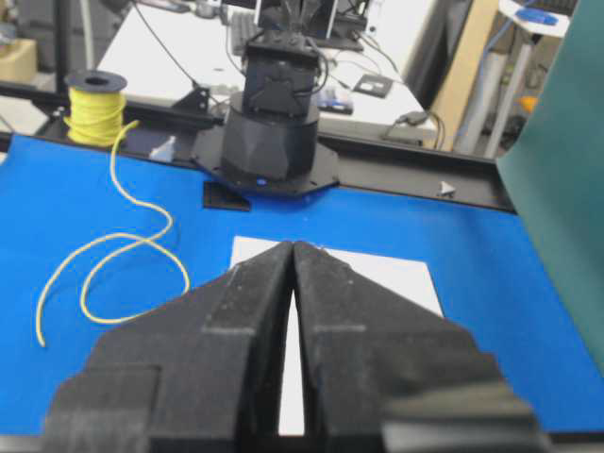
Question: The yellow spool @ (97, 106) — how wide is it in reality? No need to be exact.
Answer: Approximately 7 centimeters

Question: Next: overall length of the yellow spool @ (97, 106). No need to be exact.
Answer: Approximately 10 centimeters

